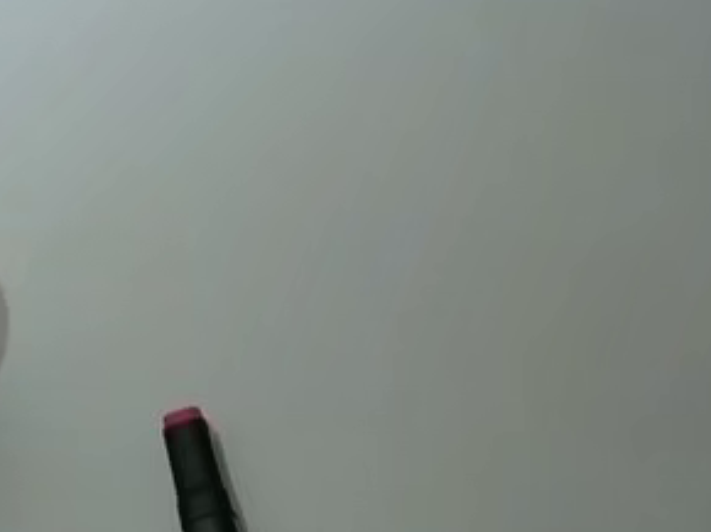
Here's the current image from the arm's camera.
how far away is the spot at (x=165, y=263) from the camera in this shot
around 0.34 m

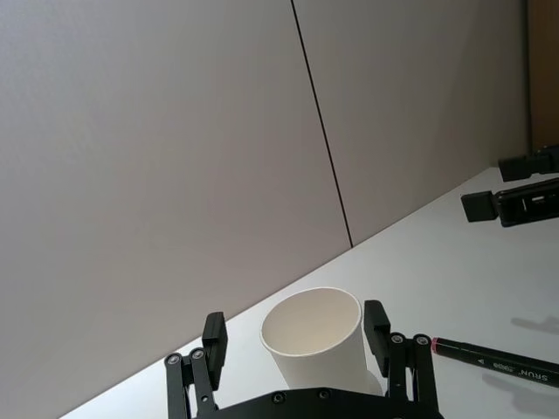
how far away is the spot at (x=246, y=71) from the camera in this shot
around 0.48 m

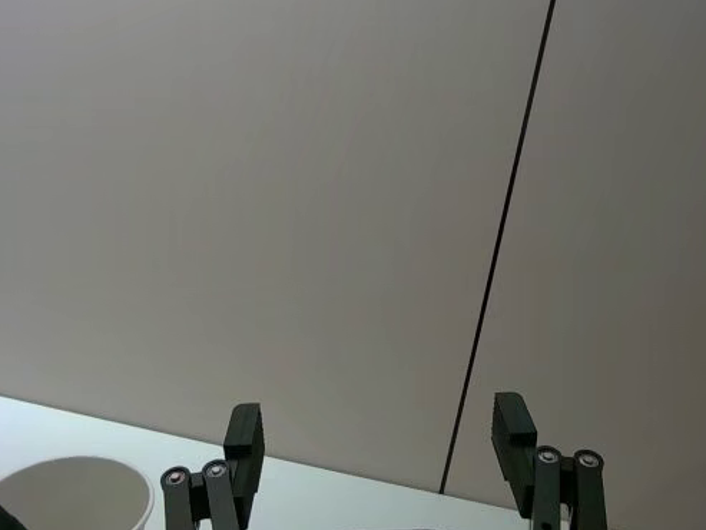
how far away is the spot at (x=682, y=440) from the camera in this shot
around 0.51 m

